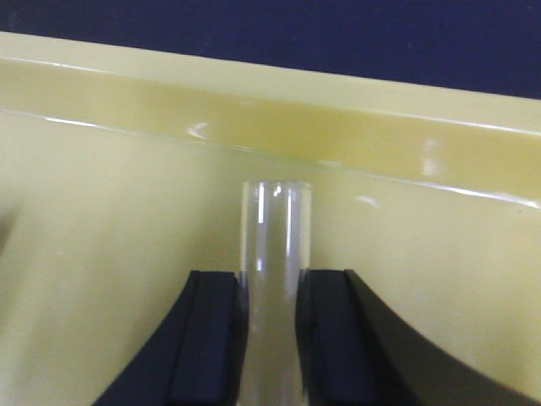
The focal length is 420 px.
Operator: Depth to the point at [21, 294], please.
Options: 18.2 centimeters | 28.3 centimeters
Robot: 18.2 centimeters
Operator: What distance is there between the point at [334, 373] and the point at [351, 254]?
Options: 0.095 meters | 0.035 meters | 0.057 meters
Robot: 0.095 meters
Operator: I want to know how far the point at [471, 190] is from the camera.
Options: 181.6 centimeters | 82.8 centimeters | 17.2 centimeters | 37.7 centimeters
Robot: 17.2 centimeters
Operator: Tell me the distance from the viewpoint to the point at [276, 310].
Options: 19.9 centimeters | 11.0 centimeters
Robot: 11.0 centimeters
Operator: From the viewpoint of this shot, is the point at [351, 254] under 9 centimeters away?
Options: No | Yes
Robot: No
